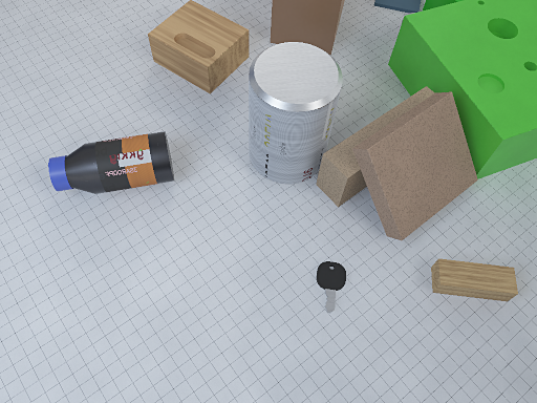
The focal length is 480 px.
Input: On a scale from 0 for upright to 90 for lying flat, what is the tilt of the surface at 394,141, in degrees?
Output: 45
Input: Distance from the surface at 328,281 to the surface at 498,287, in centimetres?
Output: 13.6
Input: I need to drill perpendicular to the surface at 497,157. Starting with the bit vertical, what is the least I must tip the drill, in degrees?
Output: 90
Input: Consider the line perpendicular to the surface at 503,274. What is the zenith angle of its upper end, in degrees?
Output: 0
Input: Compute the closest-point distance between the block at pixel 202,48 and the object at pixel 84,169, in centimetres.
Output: 8.2
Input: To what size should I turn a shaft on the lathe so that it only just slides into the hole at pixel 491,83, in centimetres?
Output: 2.4
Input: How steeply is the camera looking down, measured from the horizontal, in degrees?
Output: 60
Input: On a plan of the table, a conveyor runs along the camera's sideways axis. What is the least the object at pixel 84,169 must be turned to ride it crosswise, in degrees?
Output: 74
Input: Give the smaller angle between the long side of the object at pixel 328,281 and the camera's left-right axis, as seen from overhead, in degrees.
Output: 83
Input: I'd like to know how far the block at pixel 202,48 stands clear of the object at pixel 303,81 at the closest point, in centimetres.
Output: 7.2
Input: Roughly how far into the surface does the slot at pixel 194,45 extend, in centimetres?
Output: 0.7
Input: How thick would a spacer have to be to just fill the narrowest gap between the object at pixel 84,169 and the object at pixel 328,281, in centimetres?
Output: 14.9
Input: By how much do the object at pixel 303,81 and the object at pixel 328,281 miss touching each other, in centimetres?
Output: 8.1
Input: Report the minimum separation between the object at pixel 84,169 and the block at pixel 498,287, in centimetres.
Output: 23.7
